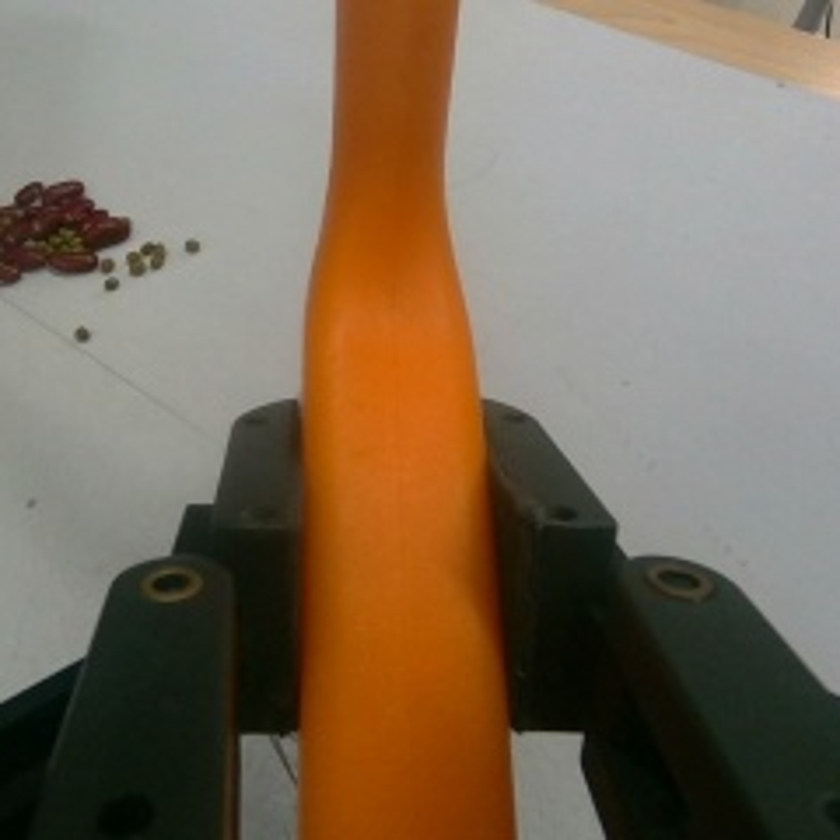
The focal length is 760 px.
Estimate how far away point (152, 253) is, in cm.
27.2
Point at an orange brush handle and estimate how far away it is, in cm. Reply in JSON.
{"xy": [407, 764], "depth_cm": 7.2}
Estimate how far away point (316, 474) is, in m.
0.09
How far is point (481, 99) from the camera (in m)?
0.33
